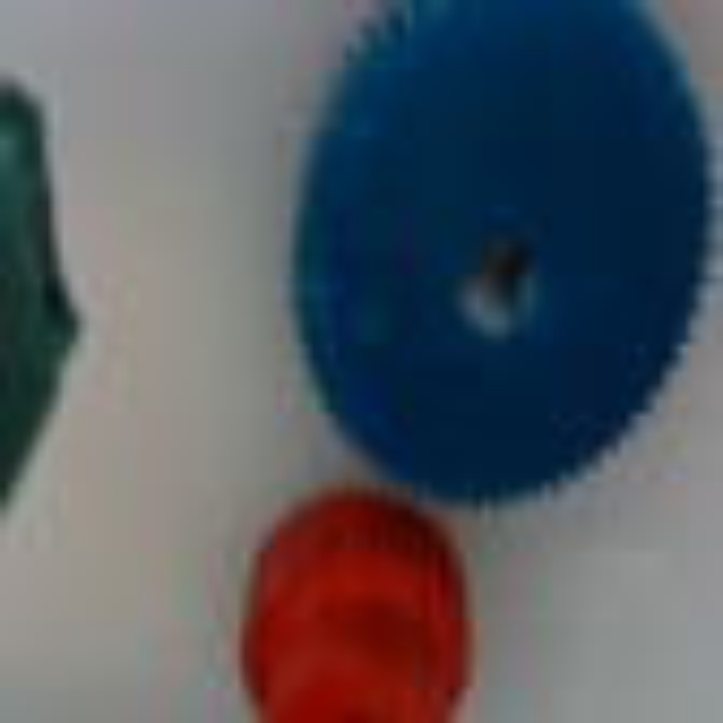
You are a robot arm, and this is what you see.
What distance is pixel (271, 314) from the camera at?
Roughly 29.7 cm from the viewpoint.

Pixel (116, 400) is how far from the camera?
About 30.9 cm from the camera.

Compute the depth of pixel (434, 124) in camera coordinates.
About 23.7 cm.

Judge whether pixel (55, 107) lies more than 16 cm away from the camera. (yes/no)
Yes.

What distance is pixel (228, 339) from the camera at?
Roughly 29.9 cm.

